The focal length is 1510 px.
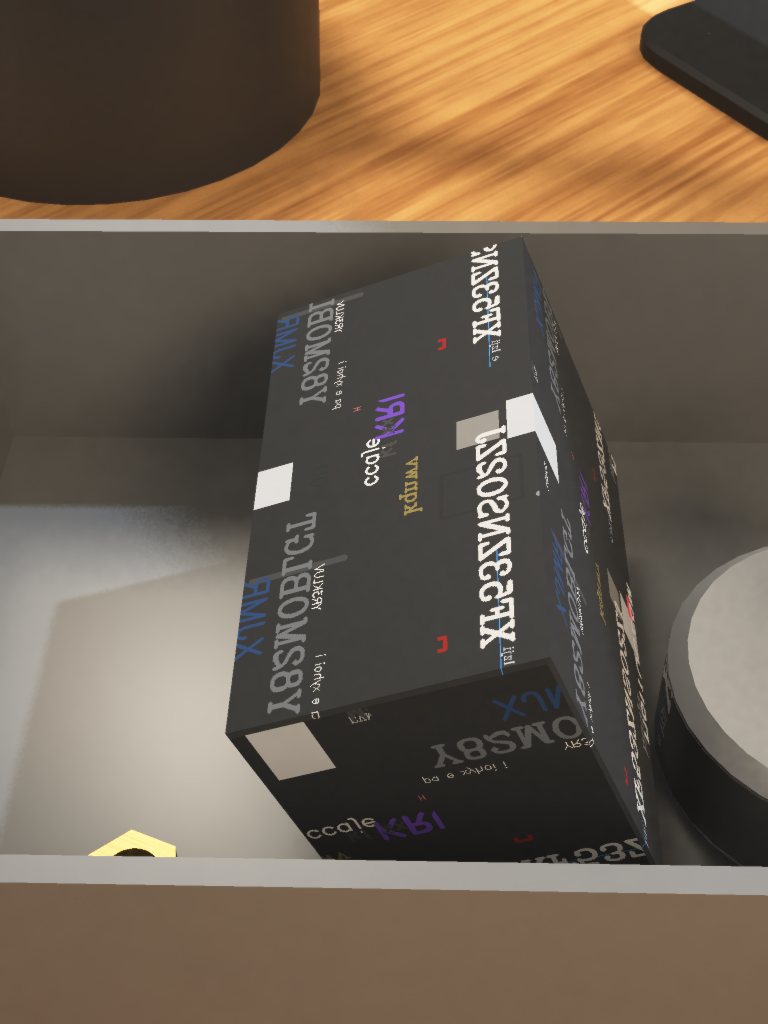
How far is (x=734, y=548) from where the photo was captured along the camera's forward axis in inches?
16.12

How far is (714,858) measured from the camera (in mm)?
340

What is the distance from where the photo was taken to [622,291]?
0.404m

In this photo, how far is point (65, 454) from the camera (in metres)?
0.440

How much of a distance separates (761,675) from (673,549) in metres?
0.081

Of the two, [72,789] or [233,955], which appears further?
[72,789]

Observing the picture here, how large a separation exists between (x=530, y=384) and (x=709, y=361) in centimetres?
12.4

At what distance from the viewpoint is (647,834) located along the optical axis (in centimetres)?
30.4

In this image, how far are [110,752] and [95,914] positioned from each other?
0.103m

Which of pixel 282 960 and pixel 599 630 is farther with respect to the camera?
pixel 599 630

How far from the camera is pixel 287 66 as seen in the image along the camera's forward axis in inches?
21.59

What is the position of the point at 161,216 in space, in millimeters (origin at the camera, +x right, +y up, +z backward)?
(-79, 105, -534)

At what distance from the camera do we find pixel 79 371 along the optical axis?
1.404 feet

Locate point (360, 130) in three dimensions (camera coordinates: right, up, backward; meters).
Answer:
(-0.009, 0.145, -0.574)

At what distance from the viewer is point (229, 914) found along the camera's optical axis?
0.261 metres

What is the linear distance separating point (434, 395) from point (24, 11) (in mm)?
248

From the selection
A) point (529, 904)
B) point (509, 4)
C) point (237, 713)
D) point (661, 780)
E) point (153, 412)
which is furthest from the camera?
point (509, 4)
